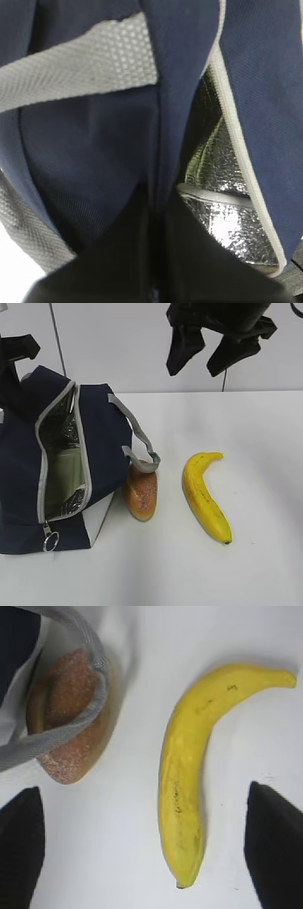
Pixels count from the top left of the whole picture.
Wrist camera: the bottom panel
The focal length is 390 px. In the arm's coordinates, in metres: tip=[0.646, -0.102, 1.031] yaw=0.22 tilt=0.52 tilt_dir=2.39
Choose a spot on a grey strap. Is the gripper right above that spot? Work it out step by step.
Grey strap: pixel (10, 751)
Going straight down, the gripper lands at: (220, 758)
Offset right in the image ≈ -0.119 m
Offset up in the image ≈ 0.012 m
Image right, in the arm's axes = (cos(yaw), sin(yaw)) = (cos(0.22), sin(0.22)) = (0.976, 0.218)
Image up, in the arm's axes = (-sin(yaw), cos(yaw)) = (-0.218, 0.976)
Move = offset right × image right + offset up × image up = -0.119 × (0.976, 0.218) + 0.012 × (-0.218, 0.976) = (-0.119, -0.014) m
New position = tip + move = (0.646, -0.102) + (-0.119, -0.014) = (0.527, -0.116) m
Length of the move = √((-0.119)² + (-0.014)²) = 0.120 m
Lined up (within 0.02 m)? 0.120 ≥ 0.02, so no
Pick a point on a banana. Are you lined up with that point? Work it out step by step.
Banana: pixel (190, 772)
Going straight down, the gripper lands at: (220, 758)
Offset right in the image ≈ -0.022 m
Offset up in the image ≈ -0.010 m
Image right, in the arm's axes = (cos(yaw), sin(yaw)) = (cos(0.22), sin(0.22)) = (0.976, 0.218)
Image up, in the arm's axes = (-sin(yaw), cos(yaw)) = (-0.218, 0.976)
Move = offset right × image right + offset up × image up = -0.022 × (0.976, 0.218) + (-0.010) × (-0.218, 0.976) = (-0.019, -0.015) m
New position = tip + move = (0.646, -0.102) + (-0.019, -0.015) = (0.627, -0.117) m
Length of the move = √((-0.019)² + (-0.015)²) = 0.024 m
Lined up (within 0.02 m)? 0.024 ≥ 0.02, so no
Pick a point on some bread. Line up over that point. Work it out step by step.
Bread: pixel (80, 753)
Going straight down, the gripper lands at: (220, 758)
Offset right in the image ≈ -0.107 m
Offset up in the image ≈ 0.007 m
Image right, in the arm's axes = (cos(yaw), sin(yaw)) = (cos(0.22), sin(0.22)) = (0.976, 0.218)
Image up, in the arm's axes = (-sin(yaw), cos(yaw)) = (-0.218, 0.976)
Move = offset right × image right + offset up × image up = -0.107 × (0.976, 0.218) + 0.007 × (-0.218, 0.976) = (-0.106, -0.016) m
New position = tip + move = (0.646, -0.102) + (-0.106, -0.016) = (0.540, -0.118) m
Length of the move = √((-0.106)² + (-0.016)²) = 0.107 m
Lined up already (within 0.02 m)? 0.107 ≥ 0.02, so no
